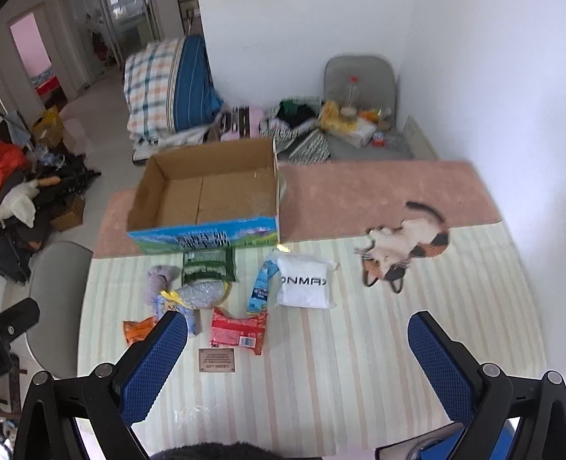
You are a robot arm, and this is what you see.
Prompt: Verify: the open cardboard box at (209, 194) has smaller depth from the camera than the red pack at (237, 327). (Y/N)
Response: N.

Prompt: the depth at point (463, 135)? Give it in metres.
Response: 0.761 metres.

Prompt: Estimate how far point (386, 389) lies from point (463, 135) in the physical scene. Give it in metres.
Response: 0.873 metres.

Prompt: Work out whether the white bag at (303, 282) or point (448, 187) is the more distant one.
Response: Point (448, 187).

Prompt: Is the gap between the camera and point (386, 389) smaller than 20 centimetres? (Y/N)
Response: N.

